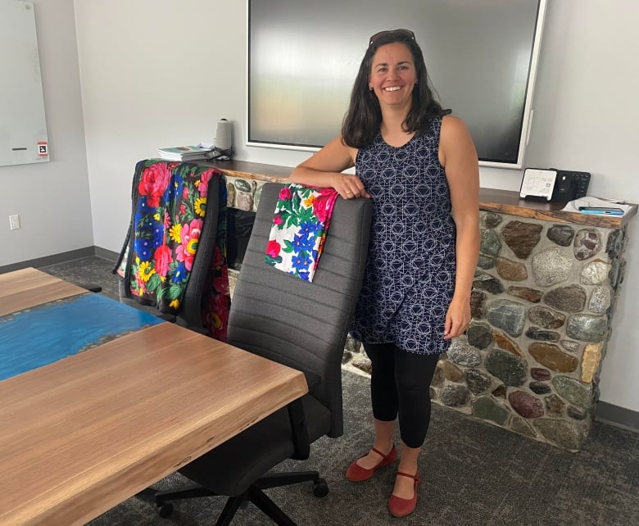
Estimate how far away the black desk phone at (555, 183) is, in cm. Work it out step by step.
Edges: (521, 183), (587, 189)
True size across the view: about 27.5 cm
Apparent size = sqrt((587 - 521)^2 + (189 - 183)^2) = 66 px
Focal length: about 550 px
Depth = focal length * true size / apparent size = 550 * 27.5 / 66 = 229.2 cm
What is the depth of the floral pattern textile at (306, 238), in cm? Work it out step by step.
Edges: (310, 187), (286, 273)
True size across the view: about 26.7 cm
Apparent size = sqrt((310 - 286)^2 + (273 - 187)^2) = 89 px
Depth = focal length * true size / apparent size = 550 * 26.7 / 89 = 165.0 cm
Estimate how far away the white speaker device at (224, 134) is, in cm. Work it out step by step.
Edges: (225, 118), (223, 151)
True size across the view: about 19.9 cm
Apparent size = sqrt((225 - 223)^2 + (151 - 118)^2) = 33 px
Depth = focal length * true size / apparent size = 550 * 19.9 / 33 = 331.7 cm
